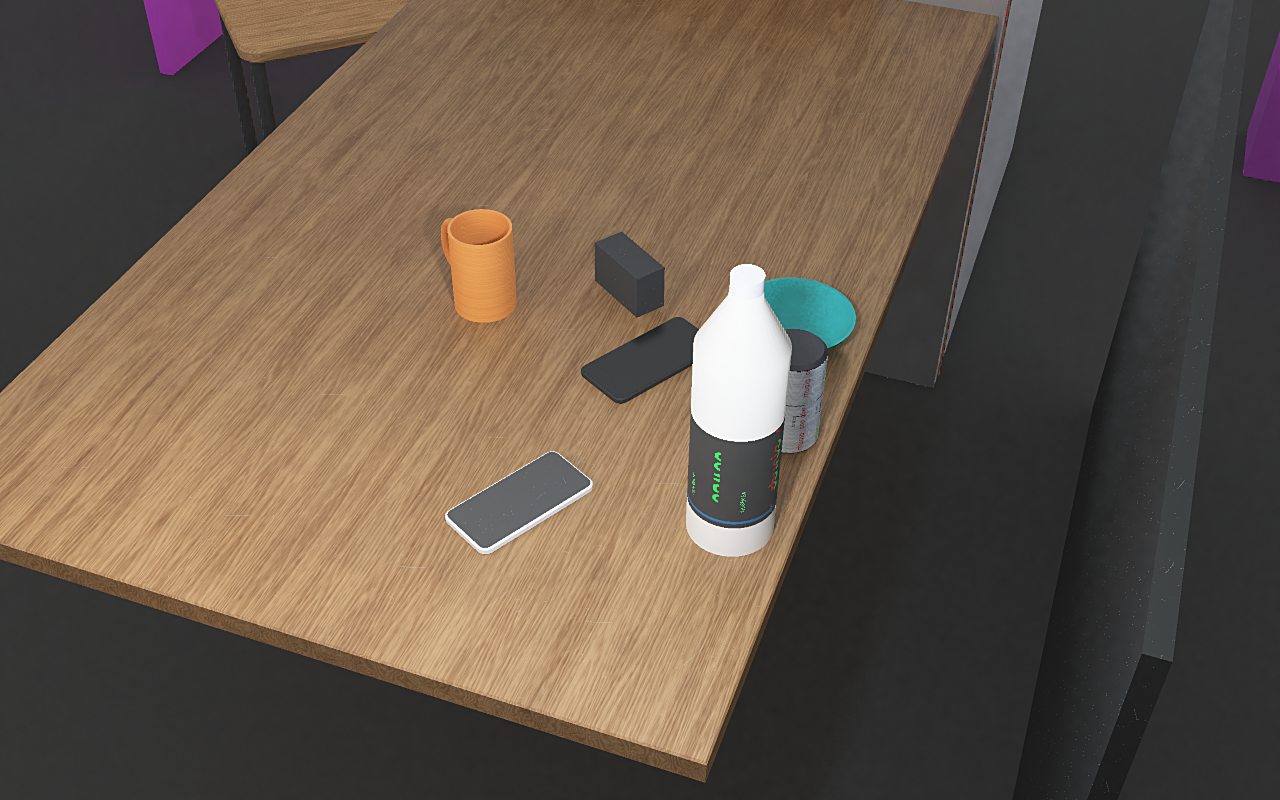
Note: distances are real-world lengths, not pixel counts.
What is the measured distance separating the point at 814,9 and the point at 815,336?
3.159 ft

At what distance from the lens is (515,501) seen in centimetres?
148.3

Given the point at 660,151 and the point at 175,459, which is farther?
the point at 660,151

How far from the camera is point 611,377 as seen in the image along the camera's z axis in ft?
5.334

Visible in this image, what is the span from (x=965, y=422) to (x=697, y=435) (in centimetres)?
146.9

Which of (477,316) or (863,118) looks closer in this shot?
(477,316)

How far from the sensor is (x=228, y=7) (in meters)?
2.935

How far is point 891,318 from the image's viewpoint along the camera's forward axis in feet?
8.927

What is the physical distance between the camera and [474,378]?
1.635 meters

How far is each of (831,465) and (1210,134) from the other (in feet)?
3.928

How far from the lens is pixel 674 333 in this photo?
168.4 cm

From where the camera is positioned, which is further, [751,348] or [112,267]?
[112,267]

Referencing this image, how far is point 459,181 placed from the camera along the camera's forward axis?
1.926 metres

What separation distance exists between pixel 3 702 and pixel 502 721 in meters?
0.760

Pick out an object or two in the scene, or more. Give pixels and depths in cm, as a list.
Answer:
- mug (481,265): 165.3 cm
- bottle (737,420): 132.1 cm

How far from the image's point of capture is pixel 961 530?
8.272 feet

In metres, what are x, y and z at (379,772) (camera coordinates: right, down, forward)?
(-0.380, 0.544, 2.151)

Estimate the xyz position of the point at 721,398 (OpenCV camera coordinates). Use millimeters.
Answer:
(72, -1, 1309)
